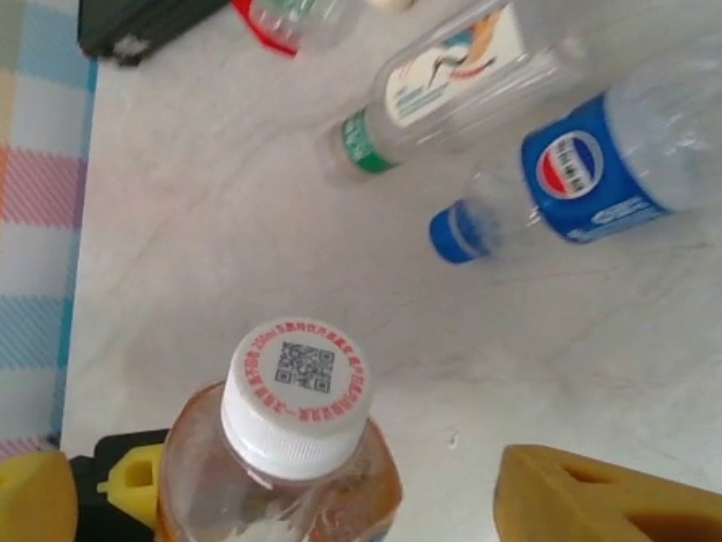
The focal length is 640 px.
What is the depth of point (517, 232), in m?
0.288
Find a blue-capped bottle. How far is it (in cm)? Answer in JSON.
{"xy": [685, 136], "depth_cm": 22.4}
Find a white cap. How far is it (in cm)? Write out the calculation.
Position in the image: (300, 384)
Edges: (275, 475), (318, 321)
Size in pixels = √((318 − 275)² + (475 − 321)²) = 160 px
Actual size ≈ 3.2 cm
Depth = focal length × actual size ÷ size in pixels = 640 × 3.2 ÷ 160 = 12.8 cm
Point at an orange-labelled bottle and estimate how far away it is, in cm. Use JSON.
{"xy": [277, 486], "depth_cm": 13.4}
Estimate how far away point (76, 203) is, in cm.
79.4
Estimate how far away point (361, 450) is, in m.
0.142
